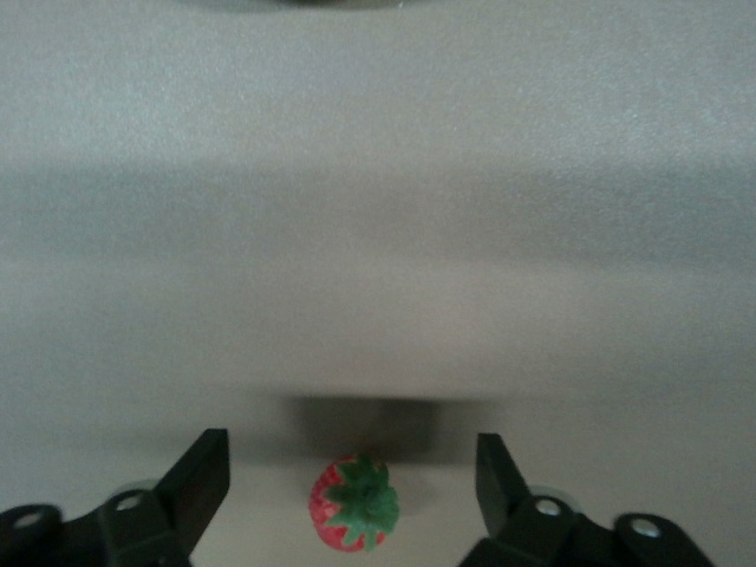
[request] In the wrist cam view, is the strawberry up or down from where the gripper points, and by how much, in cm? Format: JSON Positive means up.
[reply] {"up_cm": -1.2}
